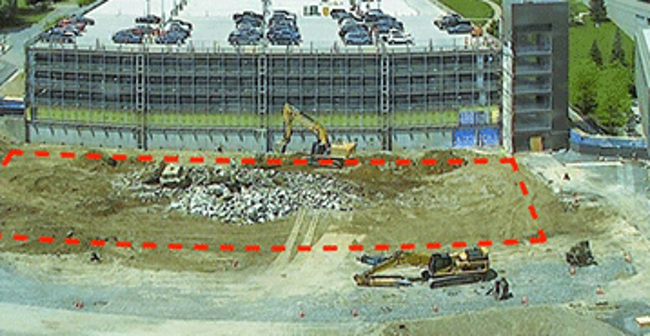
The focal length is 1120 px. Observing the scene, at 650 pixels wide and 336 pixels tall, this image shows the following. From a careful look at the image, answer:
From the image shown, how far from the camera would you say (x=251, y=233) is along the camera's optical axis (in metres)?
52.2

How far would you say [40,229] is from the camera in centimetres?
5185

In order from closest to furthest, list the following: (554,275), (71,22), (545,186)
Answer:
(554,275)
(545,186)
(71,22)

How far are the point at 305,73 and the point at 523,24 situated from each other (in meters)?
12.9

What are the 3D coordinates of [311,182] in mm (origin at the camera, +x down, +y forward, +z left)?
(756, 58791, 719)

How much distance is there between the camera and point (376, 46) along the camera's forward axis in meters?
68.1

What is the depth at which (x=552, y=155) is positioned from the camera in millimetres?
64222

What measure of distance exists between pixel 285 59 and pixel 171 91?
23.3 ft

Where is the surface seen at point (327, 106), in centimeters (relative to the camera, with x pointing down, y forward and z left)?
(-365, 6598, -16)

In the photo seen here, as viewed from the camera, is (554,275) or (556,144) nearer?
(554,275)

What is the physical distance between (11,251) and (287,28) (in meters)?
30.3

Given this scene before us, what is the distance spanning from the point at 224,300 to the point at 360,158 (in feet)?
71.2

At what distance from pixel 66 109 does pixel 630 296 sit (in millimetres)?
36723

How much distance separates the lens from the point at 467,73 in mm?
66092

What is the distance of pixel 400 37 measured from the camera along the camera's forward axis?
71.0 metres

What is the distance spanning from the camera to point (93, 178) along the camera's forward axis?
60479mm

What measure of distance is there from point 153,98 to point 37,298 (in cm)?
2382

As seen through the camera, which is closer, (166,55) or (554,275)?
(554,275)

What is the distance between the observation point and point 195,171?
6062 cm

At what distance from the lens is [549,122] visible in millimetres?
64691

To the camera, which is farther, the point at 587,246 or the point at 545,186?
the point at 545,186

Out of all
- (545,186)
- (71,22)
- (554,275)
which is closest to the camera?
(554,275)

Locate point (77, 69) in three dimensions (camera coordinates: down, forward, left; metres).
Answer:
(-5.86, 66.41, 14.84)
